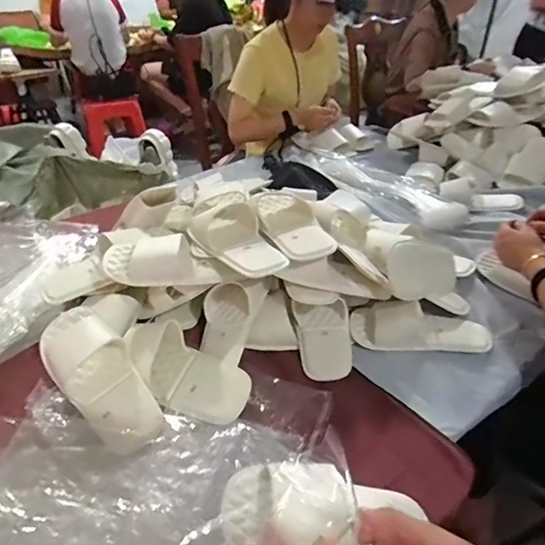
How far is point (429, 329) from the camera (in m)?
0.726
